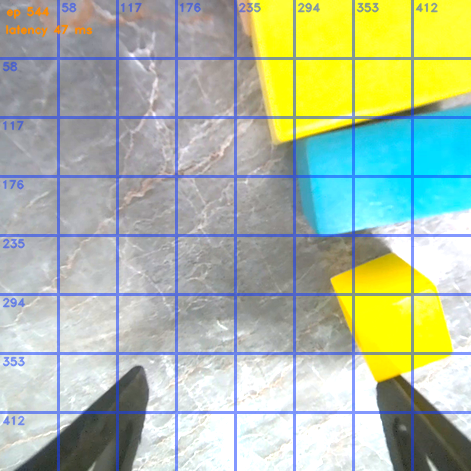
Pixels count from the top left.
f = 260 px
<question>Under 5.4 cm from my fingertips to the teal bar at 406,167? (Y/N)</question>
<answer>N</answer>
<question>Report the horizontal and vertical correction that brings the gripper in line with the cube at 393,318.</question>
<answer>3.9 cm right and 3.3 cm up</answer>
